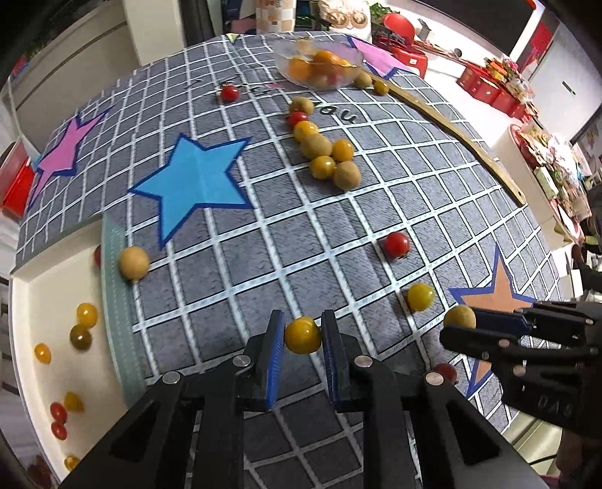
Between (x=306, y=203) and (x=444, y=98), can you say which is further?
(x=444, y=98)

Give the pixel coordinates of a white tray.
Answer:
(45,380)

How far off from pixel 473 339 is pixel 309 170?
7.28 inches

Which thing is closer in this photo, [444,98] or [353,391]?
[353,391]

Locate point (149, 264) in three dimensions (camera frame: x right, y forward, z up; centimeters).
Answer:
(-12.4, 15.8, -0.7)

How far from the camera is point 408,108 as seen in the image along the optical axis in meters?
0.258

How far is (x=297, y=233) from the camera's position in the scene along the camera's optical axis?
6.98 inches

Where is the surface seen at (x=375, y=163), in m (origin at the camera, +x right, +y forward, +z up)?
(0.072, 0.210, 0.093)

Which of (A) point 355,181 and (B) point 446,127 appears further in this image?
(B) point 446,127

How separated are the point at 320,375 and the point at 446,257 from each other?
0.150m

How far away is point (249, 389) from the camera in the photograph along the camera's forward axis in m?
0.068

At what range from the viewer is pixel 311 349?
11.3 cm

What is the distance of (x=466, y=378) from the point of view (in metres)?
0.146

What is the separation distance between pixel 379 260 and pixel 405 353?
0.251ft

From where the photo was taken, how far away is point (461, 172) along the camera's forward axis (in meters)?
0.224

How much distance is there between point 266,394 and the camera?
0.067 metres

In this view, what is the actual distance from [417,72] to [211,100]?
1704 mm

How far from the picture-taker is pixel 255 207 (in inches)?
7.19

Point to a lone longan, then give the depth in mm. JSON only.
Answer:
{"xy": [134, 262], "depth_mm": 138}

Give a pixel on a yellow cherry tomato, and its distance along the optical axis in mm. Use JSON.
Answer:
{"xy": [303, 334], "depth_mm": 112}
